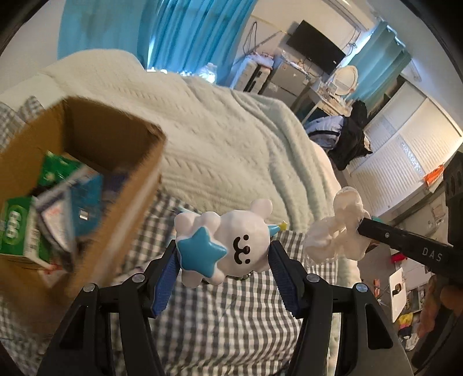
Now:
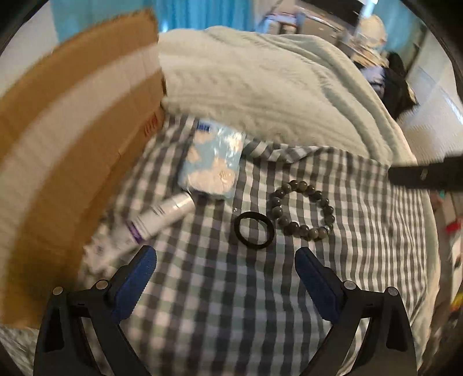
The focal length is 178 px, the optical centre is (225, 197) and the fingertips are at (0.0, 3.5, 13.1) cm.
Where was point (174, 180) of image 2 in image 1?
[164, 244]
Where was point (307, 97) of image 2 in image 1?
[253, 180]
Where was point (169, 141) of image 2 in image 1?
[159, 215]
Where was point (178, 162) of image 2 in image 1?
[166, 233]
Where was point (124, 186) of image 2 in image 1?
[133, 244]
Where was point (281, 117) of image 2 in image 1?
[230, 203]
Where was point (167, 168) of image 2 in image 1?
[159, 236]
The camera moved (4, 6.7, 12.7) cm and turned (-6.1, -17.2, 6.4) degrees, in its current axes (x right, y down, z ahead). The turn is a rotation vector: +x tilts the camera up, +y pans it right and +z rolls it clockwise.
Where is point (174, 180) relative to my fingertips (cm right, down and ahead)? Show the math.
Match in image 1: (164, 244)
Lens distortion: too large to triangulate
Estimated depth ≈ 16.1 cm
Right of the camera ≈ -4.8 cm
Down from the camera ≈ -1.5 cm
From the fingertips = (right, down, depth) - fingertips = (-4.8, -1.5, 16.1) - (0.0, 3.5, 13.1) = (-4.8, -5.0, 3.0) cm
Between the fingers? no
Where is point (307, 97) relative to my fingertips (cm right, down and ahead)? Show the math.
Match in image 1: (253, 180)
Lens distortion: too large to triangulate
Estimated depth ≈ 23.5 cm
Right of the camera ≈ 13.3 cm
Down from the camera ≈ -16.3 cm
From the fingertips = (right, down, depth) - fingertips = (13.3, -16.3, 23.5) - (0.0, 3.5, 13.1) = (13.3, -19.8, 10.4) cm
Between the fingers? no
